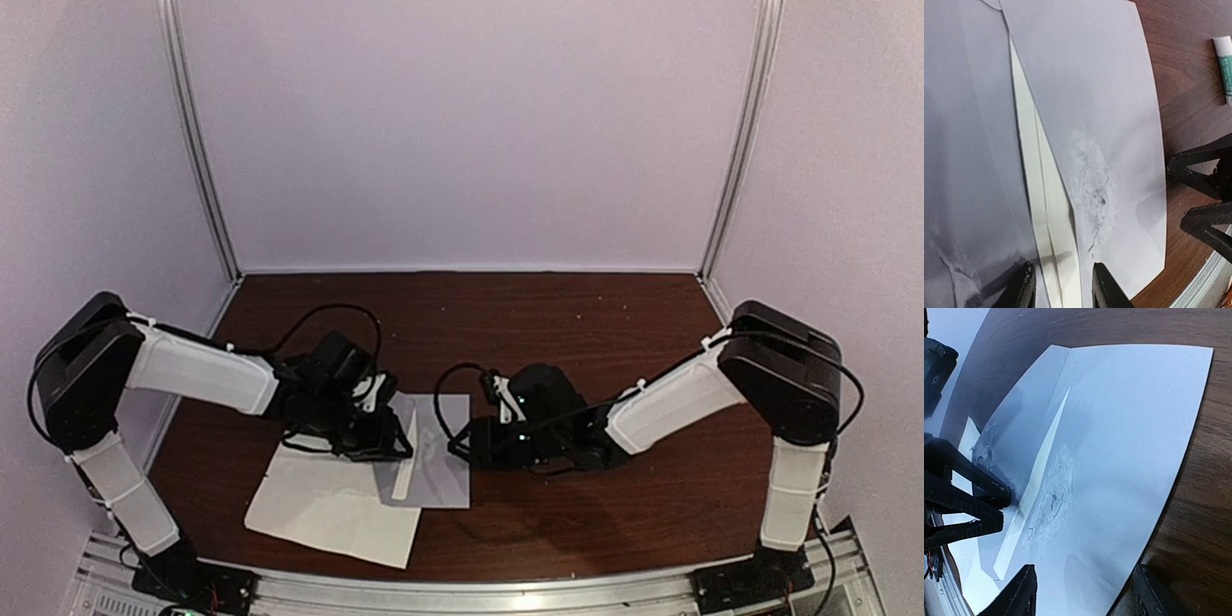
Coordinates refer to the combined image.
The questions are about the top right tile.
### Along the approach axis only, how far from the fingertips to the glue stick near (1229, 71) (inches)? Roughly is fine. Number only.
6

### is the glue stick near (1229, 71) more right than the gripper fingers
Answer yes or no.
Yes

